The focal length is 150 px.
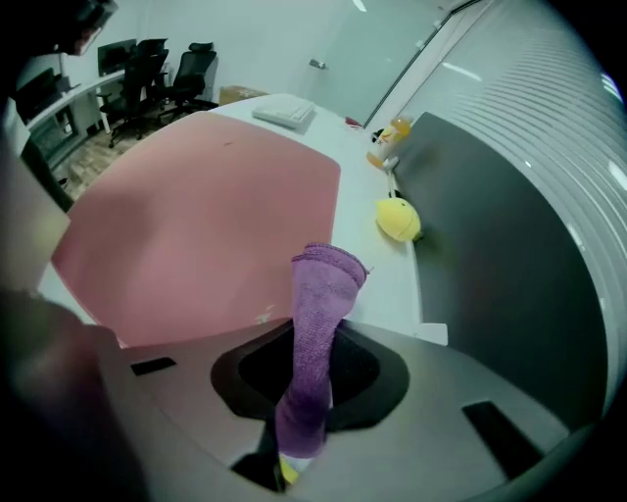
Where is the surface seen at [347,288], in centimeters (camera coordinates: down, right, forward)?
(2.7, 2.2, 9.7)

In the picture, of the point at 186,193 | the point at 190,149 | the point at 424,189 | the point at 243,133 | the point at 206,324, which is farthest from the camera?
the point at 424,189

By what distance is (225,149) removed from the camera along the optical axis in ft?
0.687

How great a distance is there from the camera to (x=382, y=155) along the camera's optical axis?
409 millimetres

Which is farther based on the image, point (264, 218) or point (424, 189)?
point (424, 189)

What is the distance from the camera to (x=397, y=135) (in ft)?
1.131

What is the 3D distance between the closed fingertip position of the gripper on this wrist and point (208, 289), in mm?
96

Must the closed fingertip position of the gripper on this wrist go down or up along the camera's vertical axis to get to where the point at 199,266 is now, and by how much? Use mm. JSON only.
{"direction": "up", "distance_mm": 35}

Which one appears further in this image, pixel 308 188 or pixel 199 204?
pixel 308 188

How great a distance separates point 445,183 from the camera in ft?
0.756

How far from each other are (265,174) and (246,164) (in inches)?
1.47

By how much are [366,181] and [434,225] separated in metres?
0.197

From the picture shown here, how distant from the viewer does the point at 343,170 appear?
33.1 centimetres

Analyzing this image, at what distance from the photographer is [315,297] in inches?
3.65

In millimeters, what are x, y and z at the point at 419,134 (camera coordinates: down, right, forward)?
(-362, 337, 344)

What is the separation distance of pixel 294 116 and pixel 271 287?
1.406 feet

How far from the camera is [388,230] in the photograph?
253mm

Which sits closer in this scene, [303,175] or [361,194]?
[303,175]

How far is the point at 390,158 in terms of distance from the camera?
1.462 ft

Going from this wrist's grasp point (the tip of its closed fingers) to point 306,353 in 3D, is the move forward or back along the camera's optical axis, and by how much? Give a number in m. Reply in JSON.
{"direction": "back", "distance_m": 0.022}

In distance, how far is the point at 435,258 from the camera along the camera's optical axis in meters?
0.215

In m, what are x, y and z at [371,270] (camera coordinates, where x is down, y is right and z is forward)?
(0.033, 0.087, 0.215)

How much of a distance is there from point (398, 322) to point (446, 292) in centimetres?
8.7

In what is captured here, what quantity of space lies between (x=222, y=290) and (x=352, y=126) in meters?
0.865

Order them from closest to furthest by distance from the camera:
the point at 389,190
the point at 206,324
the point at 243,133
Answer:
the point at 206,324 → the point at 243,133 → the point at 389,190

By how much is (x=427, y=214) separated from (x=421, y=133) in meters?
0.315

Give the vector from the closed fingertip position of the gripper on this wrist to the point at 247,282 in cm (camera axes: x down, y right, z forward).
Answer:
(-1.8, -6.0, 3.3)
